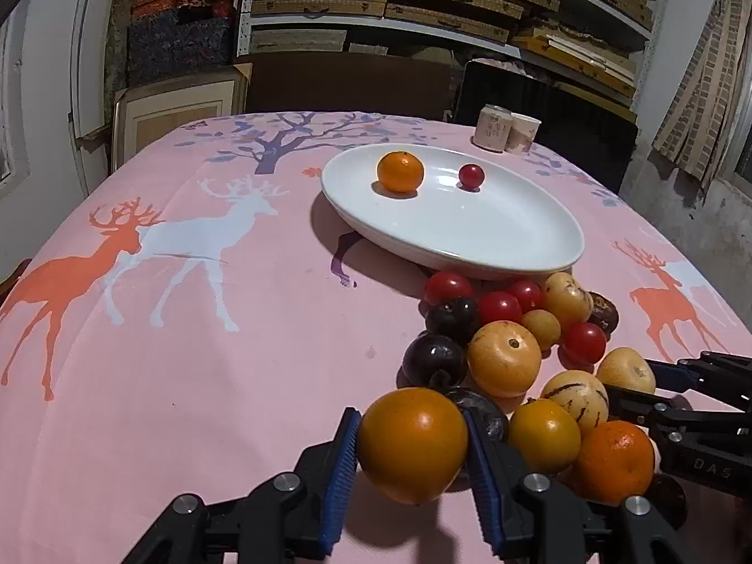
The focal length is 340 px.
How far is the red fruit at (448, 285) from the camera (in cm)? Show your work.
Actual size ≈ 2.8 cm
Edges: (424, 292), (467, 280)
Size in the image = √((467 − 424)² + (292 − 280)²) = 45 px
Depth = focal length × actual size ÷ size in the image = 340 × 2.8 ÷ 45 = 21.2 cm
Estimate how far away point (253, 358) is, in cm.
17.1
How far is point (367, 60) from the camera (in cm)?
104.0
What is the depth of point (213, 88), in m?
0.921
